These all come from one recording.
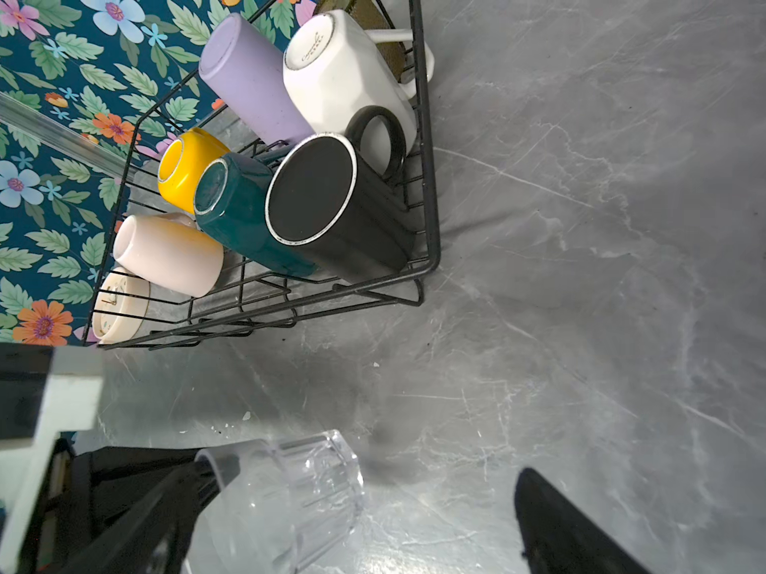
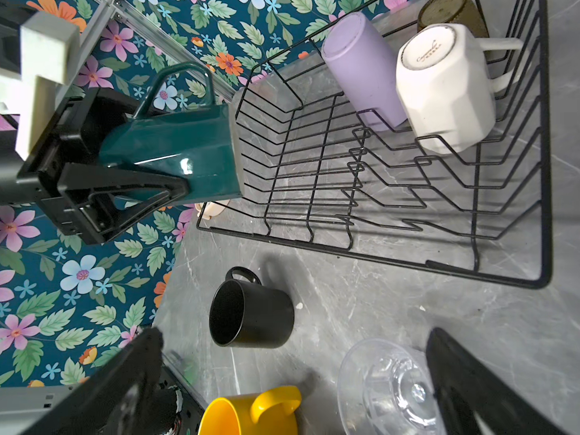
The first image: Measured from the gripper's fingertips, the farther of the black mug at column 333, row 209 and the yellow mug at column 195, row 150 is the yellow mug.
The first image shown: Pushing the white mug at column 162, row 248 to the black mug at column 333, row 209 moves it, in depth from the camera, closer
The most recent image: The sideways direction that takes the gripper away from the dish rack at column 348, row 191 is left.
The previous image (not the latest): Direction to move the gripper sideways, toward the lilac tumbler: left.
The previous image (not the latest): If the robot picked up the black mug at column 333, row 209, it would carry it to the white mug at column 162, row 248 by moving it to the left in the frame.
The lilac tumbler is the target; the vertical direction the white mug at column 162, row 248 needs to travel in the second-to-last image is up.
